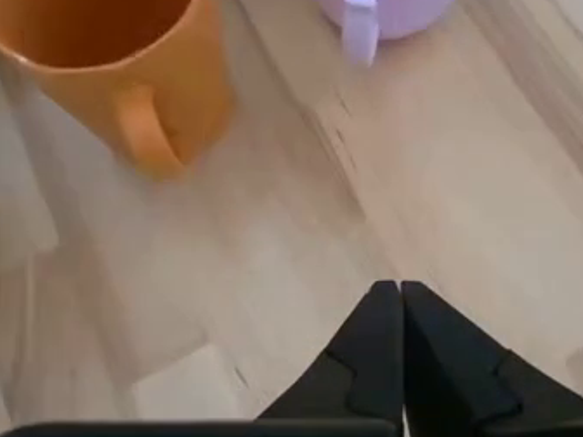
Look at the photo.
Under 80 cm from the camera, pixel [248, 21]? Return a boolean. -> True
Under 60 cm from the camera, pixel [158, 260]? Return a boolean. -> True
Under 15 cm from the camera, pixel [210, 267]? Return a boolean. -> False
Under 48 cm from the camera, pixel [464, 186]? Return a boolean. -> True
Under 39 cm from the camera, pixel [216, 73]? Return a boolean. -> True
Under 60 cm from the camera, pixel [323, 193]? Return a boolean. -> True
